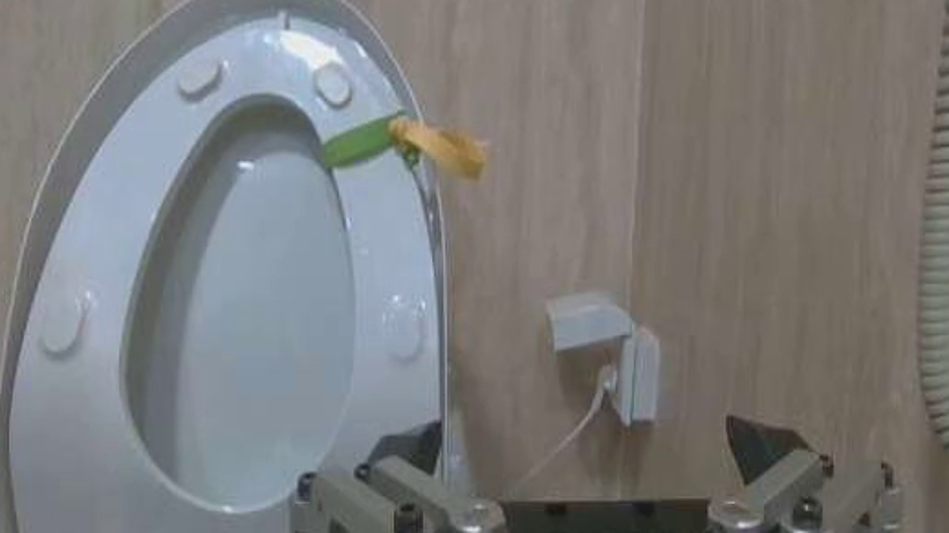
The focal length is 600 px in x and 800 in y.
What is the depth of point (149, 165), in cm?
56.7
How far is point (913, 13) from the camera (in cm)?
40.5
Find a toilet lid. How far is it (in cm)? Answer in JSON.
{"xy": [226, 325], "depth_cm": 61.0}
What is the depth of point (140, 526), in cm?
53.7
